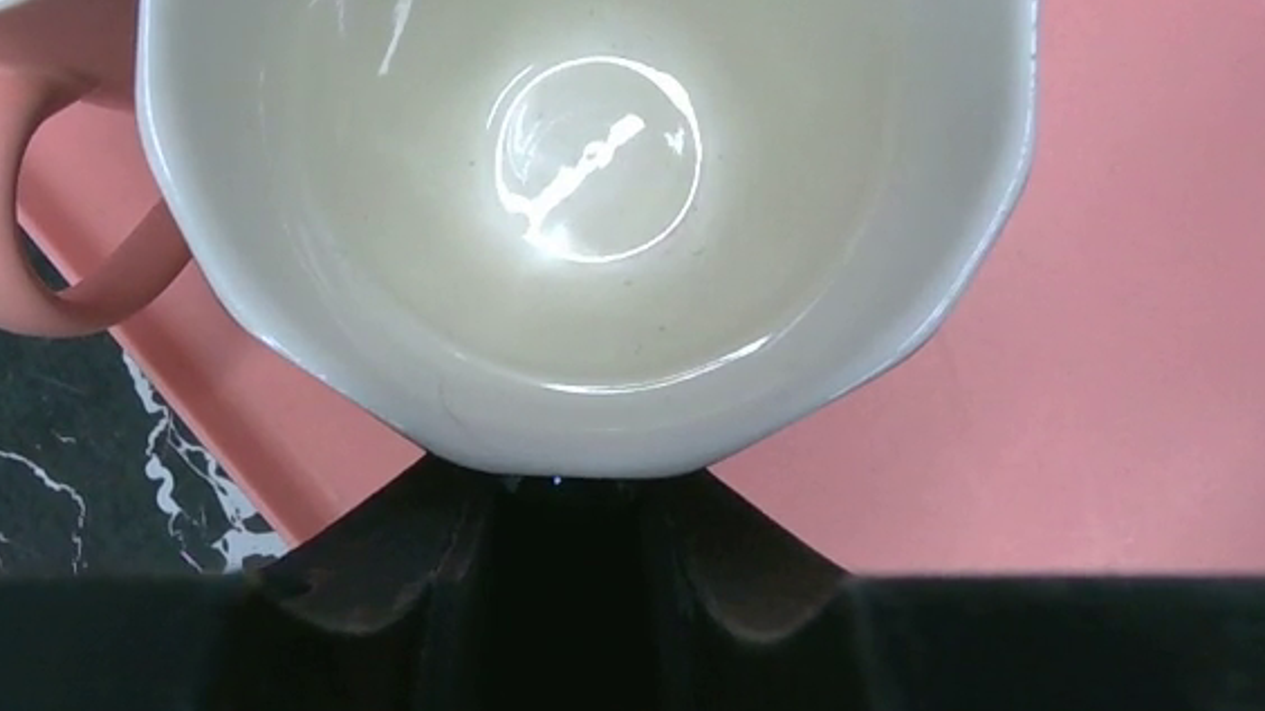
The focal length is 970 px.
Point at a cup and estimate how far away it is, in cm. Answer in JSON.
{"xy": [591, 19], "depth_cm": 10.8}
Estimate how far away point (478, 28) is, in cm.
10.7
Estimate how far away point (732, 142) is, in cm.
10.9
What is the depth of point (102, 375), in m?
0.218
